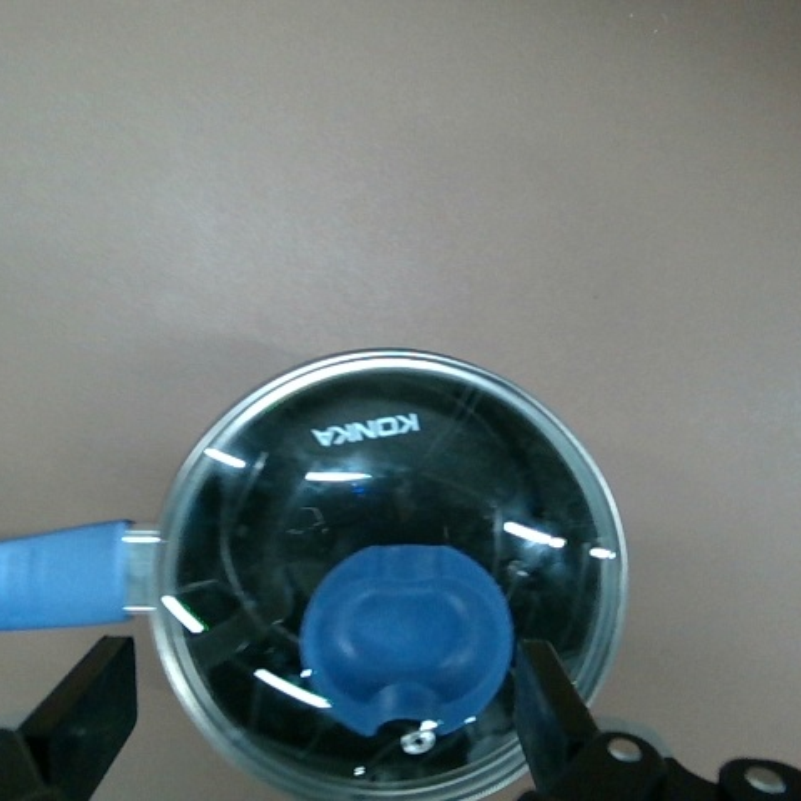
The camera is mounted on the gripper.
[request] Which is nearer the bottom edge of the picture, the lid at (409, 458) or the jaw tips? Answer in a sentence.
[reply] The jaw tips are closer to the bottom edge than the lid at (409, 458).
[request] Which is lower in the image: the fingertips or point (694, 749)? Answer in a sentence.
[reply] In the image, point (694, 749) appears lower than the fingertips.
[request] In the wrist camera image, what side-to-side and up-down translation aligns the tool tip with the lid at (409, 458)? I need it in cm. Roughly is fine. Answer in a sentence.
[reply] Centering the claw on the lid at (409, 458) means moving it 2 centimeters to the right and 4 centimeters up.
